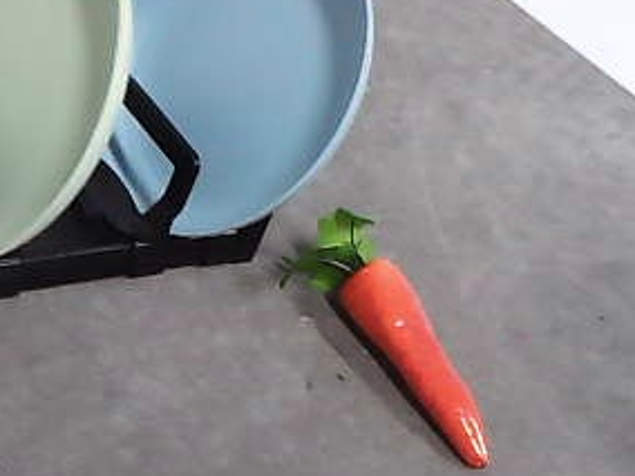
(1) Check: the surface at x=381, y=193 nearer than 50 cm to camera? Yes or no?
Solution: No.
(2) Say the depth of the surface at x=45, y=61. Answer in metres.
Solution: About 0.515 m.
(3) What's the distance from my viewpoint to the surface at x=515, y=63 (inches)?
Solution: About 43.1 in.
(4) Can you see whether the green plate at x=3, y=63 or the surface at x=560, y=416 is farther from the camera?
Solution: The surface at x=560, y=416.
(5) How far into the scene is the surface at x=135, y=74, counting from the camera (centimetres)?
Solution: About 65.1 cm.
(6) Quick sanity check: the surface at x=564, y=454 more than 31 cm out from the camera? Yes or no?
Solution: Yes.
